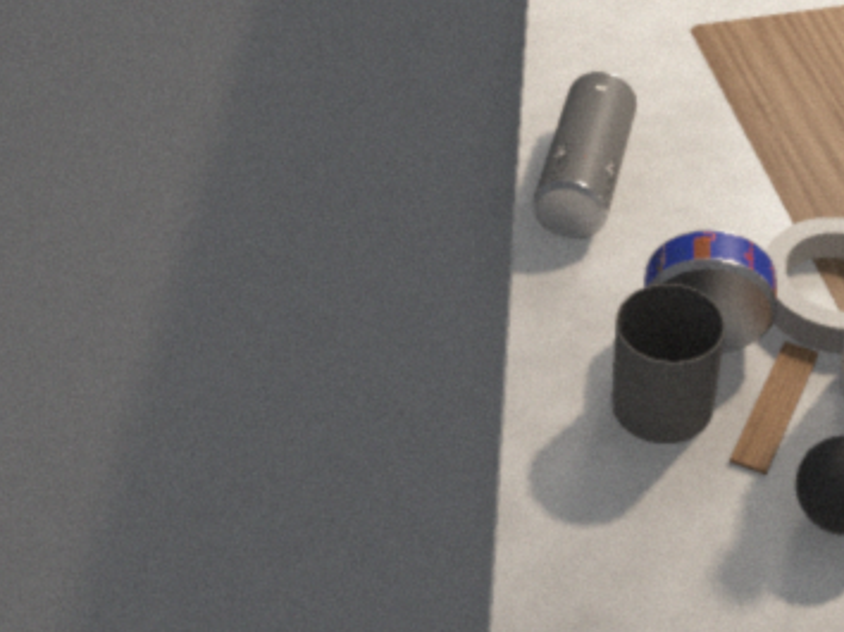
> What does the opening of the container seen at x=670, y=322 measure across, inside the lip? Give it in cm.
6.3 centimeters
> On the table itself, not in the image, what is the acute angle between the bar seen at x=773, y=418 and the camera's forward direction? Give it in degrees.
31°
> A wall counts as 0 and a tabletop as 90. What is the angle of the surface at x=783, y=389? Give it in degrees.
90°
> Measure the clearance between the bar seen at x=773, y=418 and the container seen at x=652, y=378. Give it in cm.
2.1 centimeters
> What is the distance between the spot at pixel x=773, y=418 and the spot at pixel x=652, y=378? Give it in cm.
9.8 centimeters
